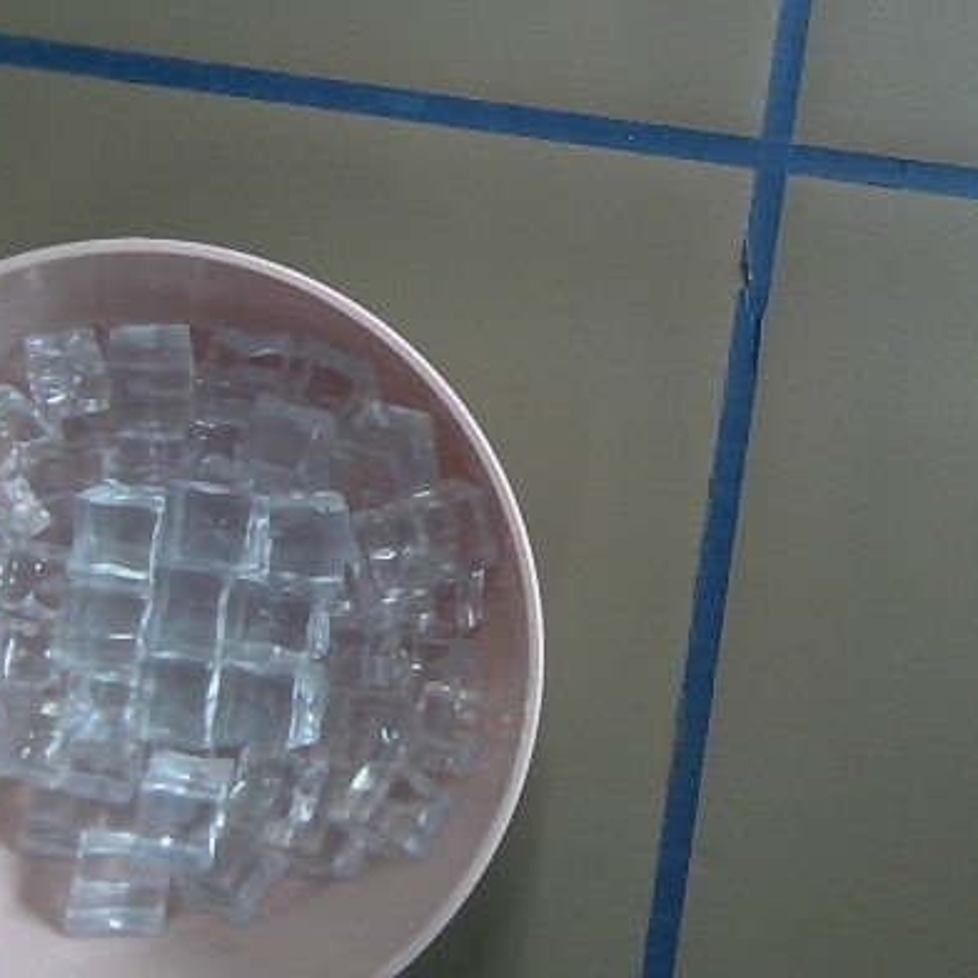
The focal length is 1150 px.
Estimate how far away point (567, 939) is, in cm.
37.1
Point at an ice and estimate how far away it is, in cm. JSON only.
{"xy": [118, 884], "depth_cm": 32.2}
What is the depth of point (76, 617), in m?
0.323
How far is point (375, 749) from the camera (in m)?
0.328
